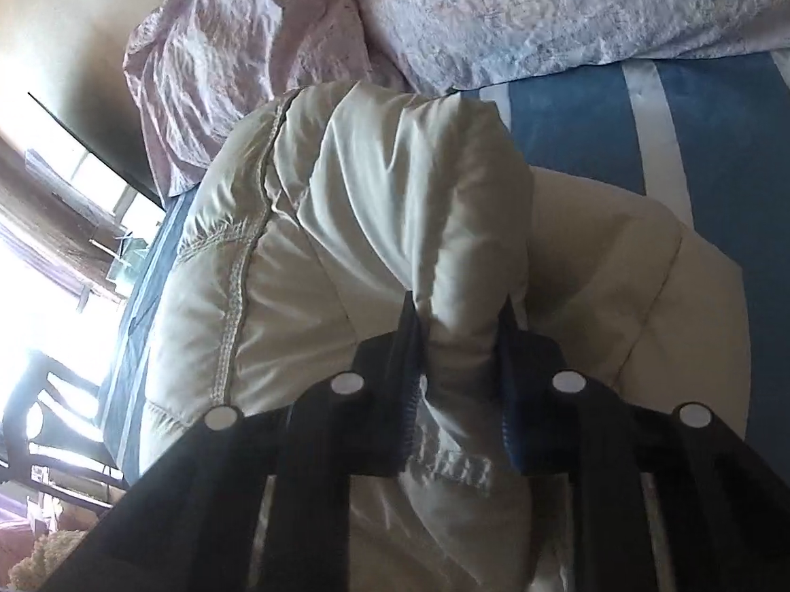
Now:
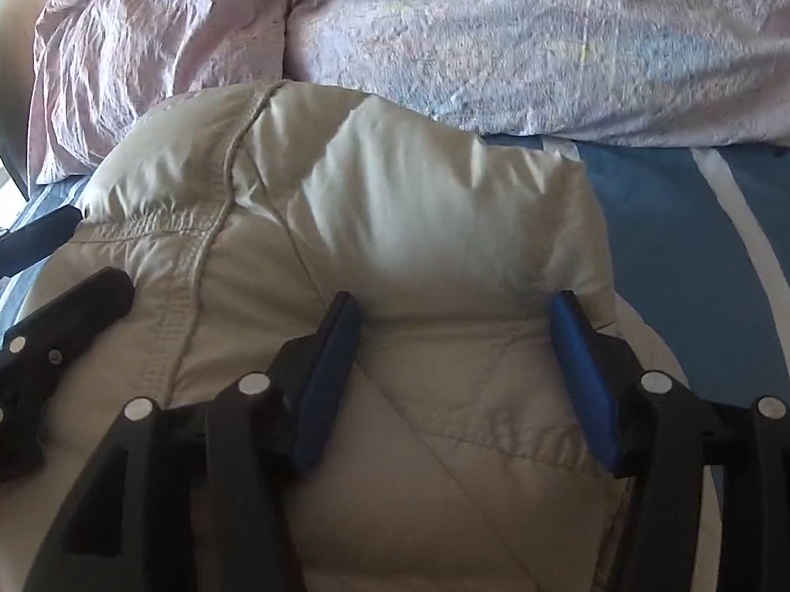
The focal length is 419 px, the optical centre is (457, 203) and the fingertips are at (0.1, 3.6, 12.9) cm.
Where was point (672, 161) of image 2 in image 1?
[755, 67]
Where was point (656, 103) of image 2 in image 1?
[722, 14]
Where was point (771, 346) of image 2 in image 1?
out of view
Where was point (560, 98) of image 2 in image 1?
[626, 25]
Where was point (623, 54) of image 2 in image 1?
out of view
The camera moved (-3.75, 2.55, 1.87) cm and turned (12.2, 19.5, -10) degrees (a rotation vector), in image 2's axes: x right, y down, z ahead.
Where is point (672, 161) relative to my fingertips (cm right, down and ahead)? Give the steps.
In image 1: (755, 67)
Lens distortion: too large to triangulate
Estimated depth ≈ 30.7 cm
Right of the camera ≈ 17.5 cm
Down from the camera ≈ -3.4 cm
From the fingertips = (right, down, depth) - fingertips = (17.5, -3.4, 30.7) - (0.1, 3.6, 12.9) = (17.4, -7.0, 17.8) cm
Between the fingers? no
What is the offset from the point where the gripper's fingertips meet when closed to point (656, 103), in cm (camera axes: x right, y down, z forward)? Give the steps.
In image 1: (722, 14)
Lens distortion: too large to triangulate
Estimated depth ≈ 28.2 cm
Right of the camera ≈ 14.9 cm
Down from the camera ≈ -7.5 cm
From the fingertips = (right, down, depth) - fingertips = (14.9, -7.5, 28.2) - (0.1, 3.6, 12.9) = (14.8, -11.1, 15.3) cm
Between the fingers? no
